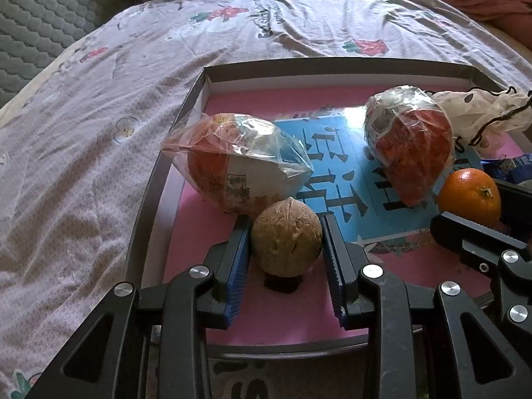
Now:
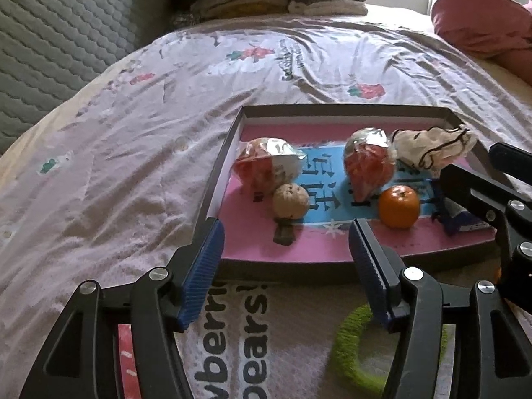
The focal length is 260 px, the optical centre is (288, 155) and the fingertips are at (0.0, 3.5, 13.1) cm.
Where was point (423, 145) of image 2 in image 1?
[479, 111]
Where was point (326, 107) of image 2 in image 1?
[322, 62]
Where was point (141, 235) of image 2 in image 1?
[71, 271]
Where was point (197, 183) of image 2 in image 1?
[140, 187]
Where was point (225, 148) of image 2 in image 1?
[178, 127]
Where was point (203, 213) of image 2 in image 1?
[142, 240]
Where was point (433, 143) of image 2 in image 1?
[495, 109]
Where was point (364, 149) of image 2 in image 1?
[415, 119]
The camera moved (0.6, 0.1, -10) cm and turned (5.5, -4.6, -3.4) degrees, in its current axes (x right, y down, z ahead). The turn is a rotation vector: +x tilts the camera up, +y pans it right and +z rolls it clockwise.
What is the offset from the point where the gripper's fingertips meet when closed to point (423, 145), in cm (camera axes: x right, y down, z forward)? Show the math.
In image 1: (479, 111)
Lens distortion: too large to triangulate
Estimated depth ≈ 22.2 cm
Right of the camera ≈ 12.7 cm
Down from the camera ≈ -1.0 cm
Offset = (right, down, depth) - fingertips = (12.7, -1.0, 22.2) - (0.0, 3.5, 13.1) = (12.7, -4.5, 9.1) cm
Would closing now pinch that exact spot? no
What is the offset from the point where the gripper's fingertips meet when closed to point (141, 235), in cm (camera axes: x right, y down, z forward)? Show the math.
In image 1: (71, 271)
Lens distortion: too large to triangulate
Estimated depth ≈ 21.5 cm
Right of the camera ≈ -14.4 cm
Down from the camera ≈ 7.8 cm
Offset = (right, down, depth) - fingertips = (-14.4, 7.8, 21.5) - (0.0, 3.5, 13.1) = (-14.4, 4.3, 8.4) cm
Would closing now pinch that exact spot? no
